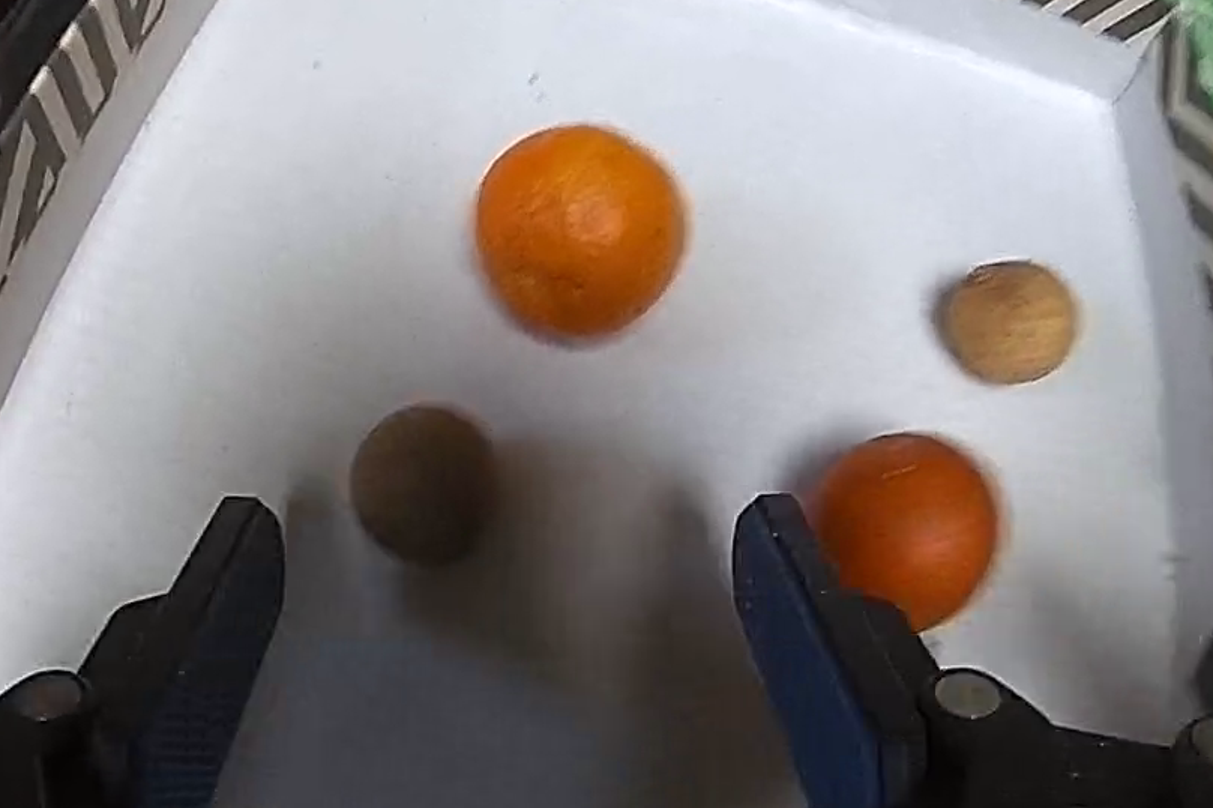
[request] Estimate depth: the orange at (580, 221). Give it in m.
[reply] Depth: 0.136 metres.
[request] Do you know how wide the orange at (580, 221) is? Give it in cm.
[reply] The orange at (580, 221): about 3.2 centimetres.
